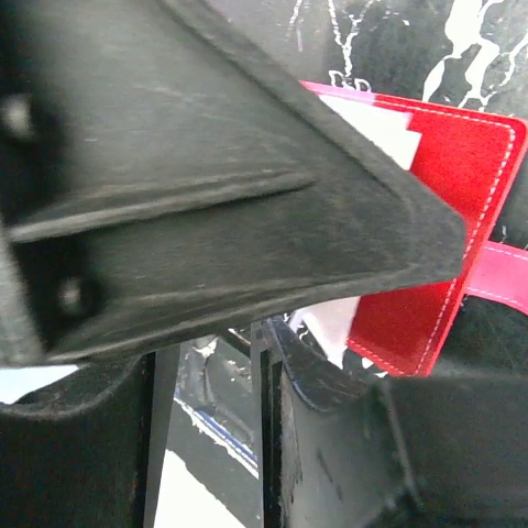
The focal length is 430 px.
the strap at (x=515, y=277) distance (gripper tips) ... 108 mm
